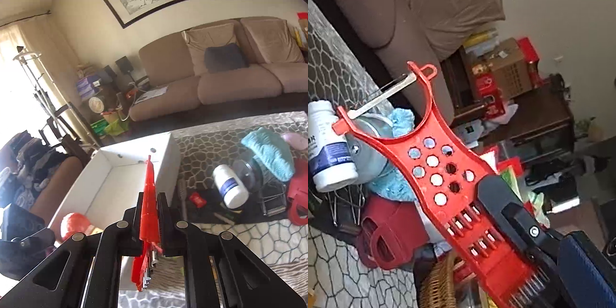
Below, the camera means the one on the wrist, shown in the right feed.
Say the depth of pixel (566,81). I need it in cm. 299.7cm
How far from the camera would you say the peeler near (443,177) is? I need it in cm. 19.8cm
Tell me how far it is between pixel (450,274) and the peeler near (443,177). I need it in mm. 443mm
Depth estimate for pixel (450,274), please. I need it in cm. 59.1cm
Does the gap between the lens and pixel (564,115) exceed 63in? yes
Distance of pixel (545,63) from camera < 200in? yes
